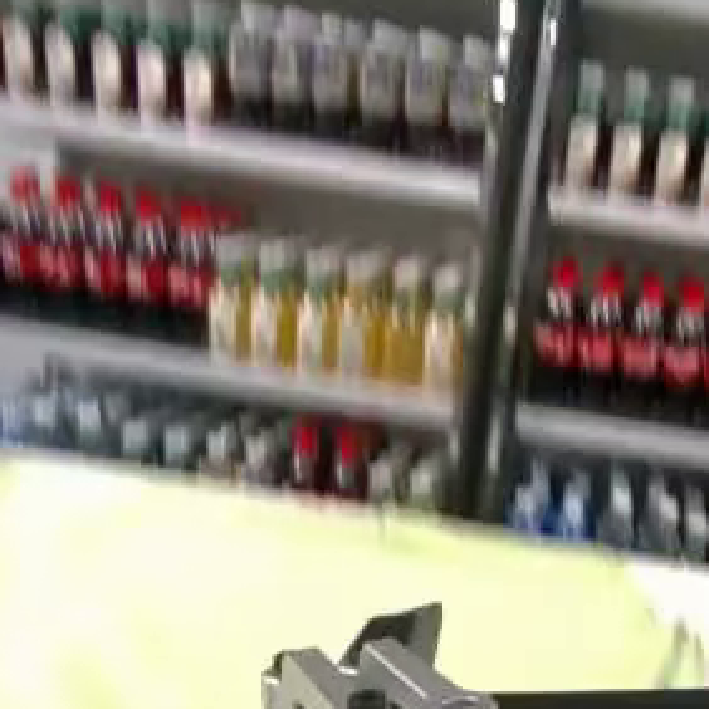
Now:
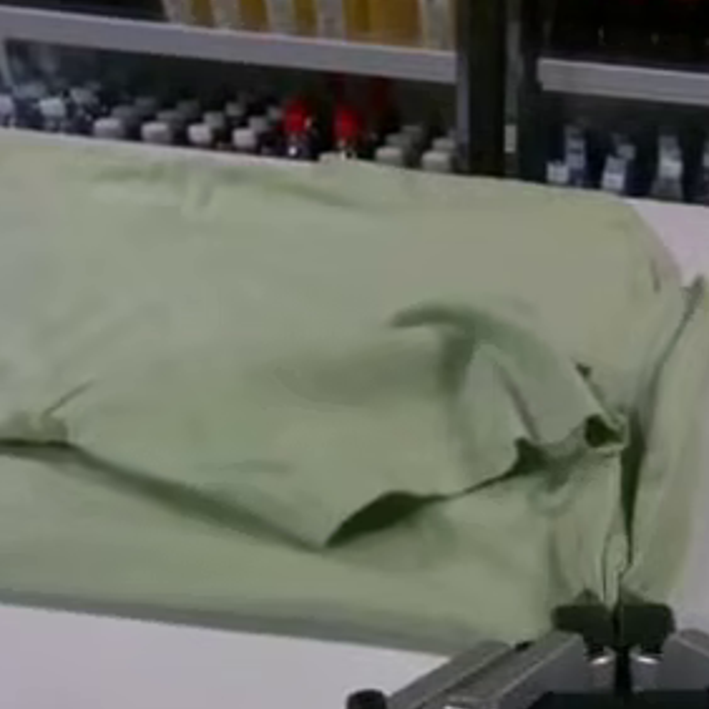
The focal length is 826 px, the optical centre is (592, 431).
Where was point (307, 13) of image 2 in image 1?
[331, 363]
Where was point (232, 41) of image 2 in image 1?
[263, 375]
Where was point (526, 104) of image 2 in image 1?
[505, 443]
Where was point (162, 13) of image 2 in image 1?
[206, 353]
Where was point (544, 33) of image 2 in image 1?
[522, 388]
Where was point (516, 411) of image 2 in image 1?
out of view
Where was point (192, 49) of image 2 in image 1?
[226, 378]
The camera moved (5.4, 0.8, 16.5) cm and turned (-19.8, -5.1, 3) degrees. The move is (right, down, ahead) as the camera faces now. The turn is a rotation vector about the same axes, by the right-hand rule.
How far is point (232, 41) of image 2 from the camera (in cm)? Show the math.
Same point in image 1: (263, 375)
Lens distortion: small
Corrected for the turn = (263, 375) rotated by (19.8, 5.1, -3) degrees = (312, 93)
Parallax in x = 312 − 232 = 80 px
Pixels from centre = 312 − 592 = -280 px
Depth = (focal length × move right − pixels from centre × move ahead) / parallax = (826 × 5.4 − (-280) × 16.5) / 80 = (4460.4 − (-4620)) / 80 = 9080.4 / 80 = 113.5 cm
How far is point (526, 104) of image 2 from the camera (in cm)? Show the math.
Same point in image 1: (505, 443)
Lens distortion: small
Corrected for the turn = (505, 443) rotated by (19.8, 5.1, -3) degrees = (570, 151)
Parallax in y = 151 − 104 = 47 px
Pixels from centre = 151 − 431 = -280 px
Depth = (focal length × move down − pixels from centre × move ahead) / parallax = (826 × 0.8 − (-280) × 16.5) / 47 = (660.8 − (-4620)) / 47 = 5280.8 / 47 = 112.4 cm
